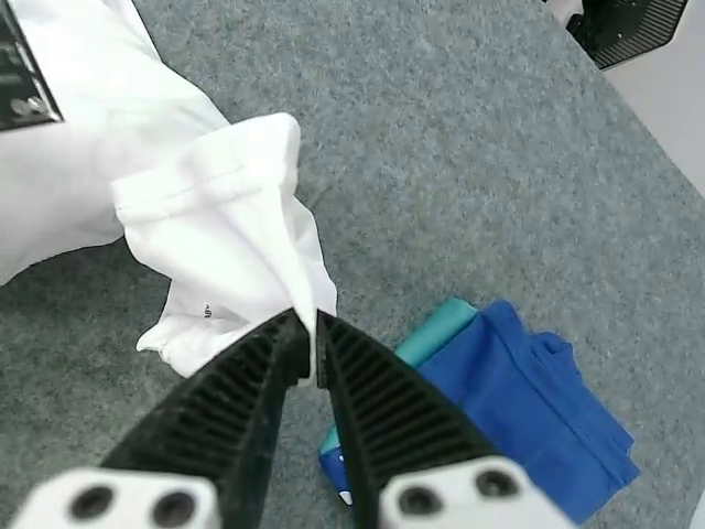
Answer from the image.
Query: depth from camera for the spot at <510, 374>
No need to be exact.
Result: roughly 35 cm
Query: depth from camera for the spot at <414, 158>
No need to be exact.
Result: roughly 36 cm
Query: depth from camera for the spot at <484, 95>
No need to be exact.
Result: roughly 39 cm
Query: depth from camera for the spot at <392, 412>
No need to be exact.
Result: roughly 10 cm
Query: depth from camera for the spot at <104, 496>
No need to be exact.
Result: roughly 7 cm
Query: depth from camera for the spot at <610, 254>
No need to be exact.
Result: roughly 44 cm
